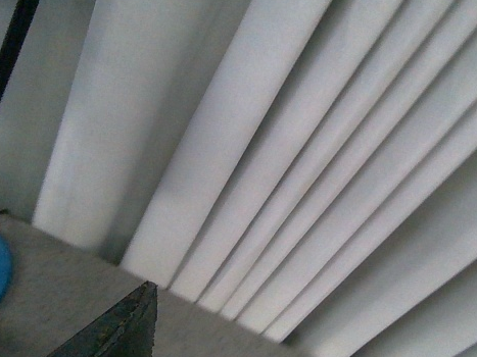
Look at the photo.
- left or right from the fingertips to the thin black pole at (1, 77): left
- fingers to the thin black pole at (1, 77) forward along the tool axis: 7.5in
